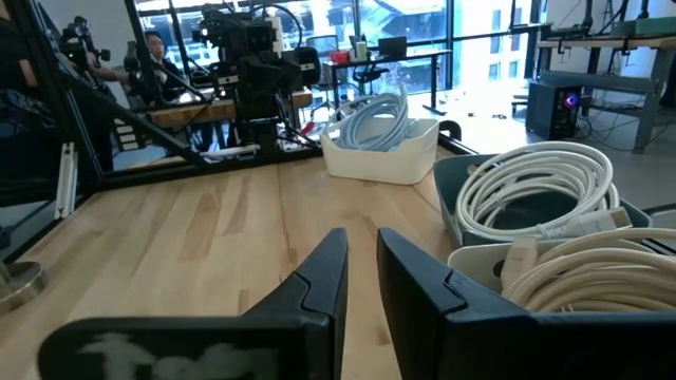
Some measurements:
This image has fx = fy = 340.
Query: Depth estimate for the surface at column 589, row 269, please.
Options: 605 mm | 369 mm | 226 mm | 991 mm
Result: 226 mm
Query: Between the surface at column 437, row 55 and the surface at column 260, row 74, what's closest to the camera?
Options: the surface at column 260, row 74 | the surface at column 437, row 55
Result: the surface at column 260, row 74
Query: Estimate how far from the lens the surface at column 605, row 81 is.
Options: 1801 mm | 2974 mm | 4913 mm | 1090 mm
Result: 2974 mm
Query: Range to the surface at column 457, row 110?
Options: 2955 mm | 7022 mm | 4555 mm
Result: 4555 mm
